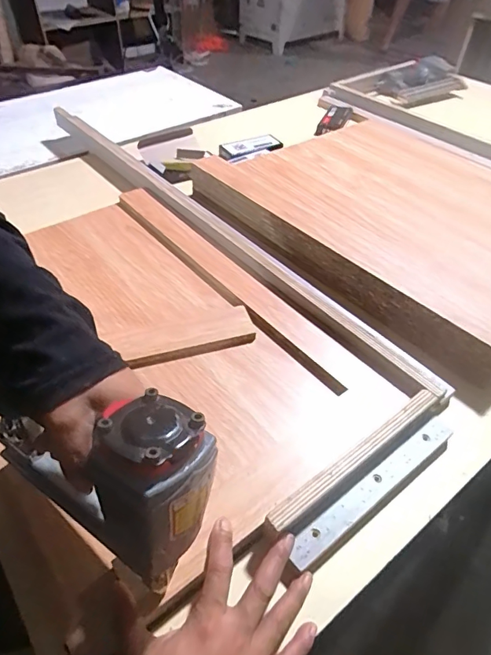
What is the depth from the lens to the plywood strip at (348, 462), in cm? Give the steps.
Opposite edges: (269, 534), (437, 394)
Physical span parallel to the image plane ≈ 21.1 cm
Apparent span = √((437 - 269)² + (534 - 394)²) = 219 px
Focal length ≈ 440 px
Distance from the camera = focal length × physical span / apparent span = 440 × 21.1 / 219 = 42.4 cm
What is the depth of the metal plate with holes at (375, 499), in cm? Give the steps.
Opposite edges: (288, 569), (447, 425)
Physical span parallel to the image plane ≈ 20.2 cm
Apparent span = √((447 - 288)² + (569 - 425)²) = 215 px
Distance from the camera = focal length × physical span / apparent span = 440 × 20.2 / 215 = 41.3 cm
